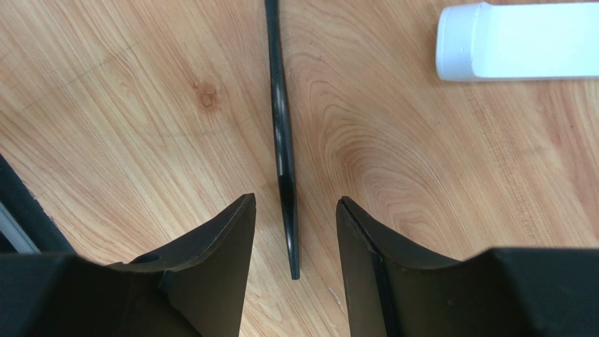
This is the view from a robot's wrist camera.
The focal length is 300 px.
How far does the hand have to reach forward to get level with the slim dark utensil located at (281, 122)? Looking down the gripper's axis, the fingertips are behind the slim dark utensil located at (281, 122) by 0.031 meters.
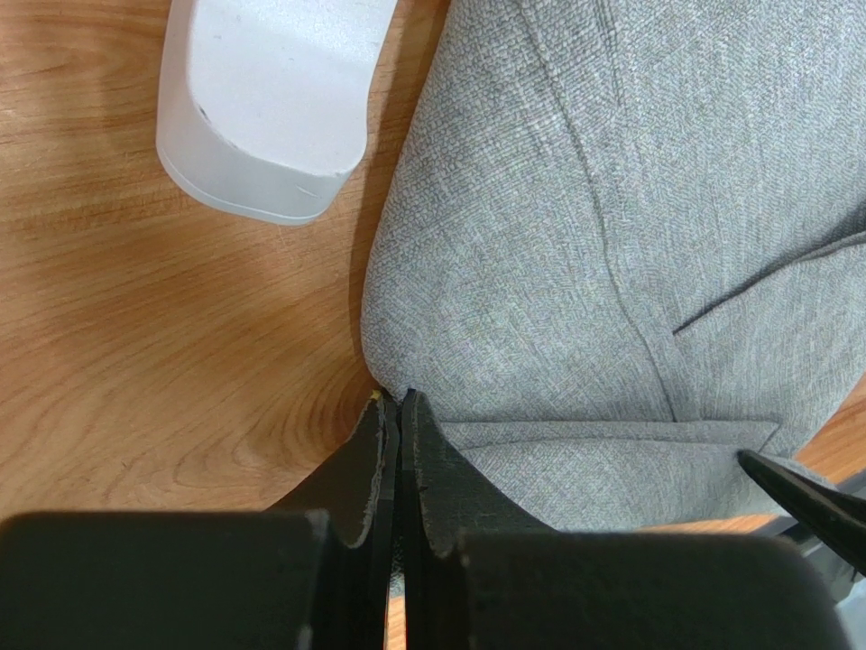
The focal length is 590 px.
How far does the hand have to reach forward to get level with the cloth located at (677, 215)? Looking down the gripper's axis, the fingertips are behind the cloth located at (677, 215) by 0.050 meters.
